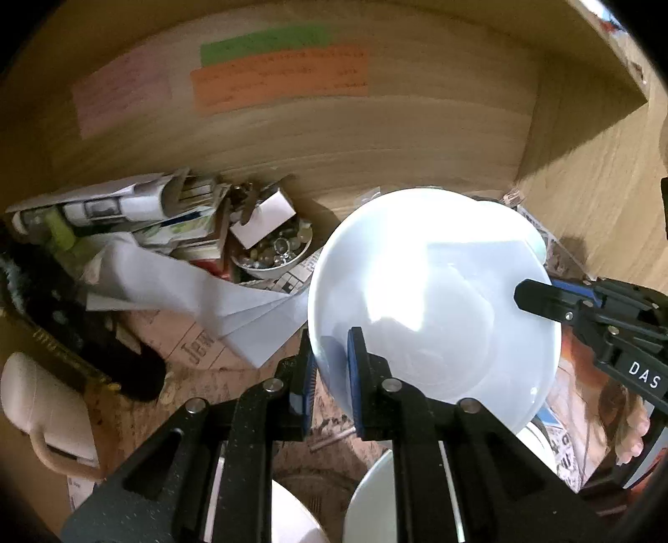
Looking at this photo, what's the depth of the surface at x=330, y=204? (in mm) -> 368 mm
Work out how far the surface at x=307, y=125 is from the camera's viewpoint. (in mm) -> 278 mm
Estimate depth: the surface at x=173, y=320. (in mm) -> 215 mm
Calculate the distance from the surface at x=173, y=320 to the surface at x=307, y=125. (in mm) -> 267 mm
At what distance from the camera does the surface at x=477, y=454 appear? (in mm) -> 44 mm
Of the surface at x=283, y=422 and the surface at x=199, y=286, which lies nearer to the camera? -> the surface at x=283, y=422
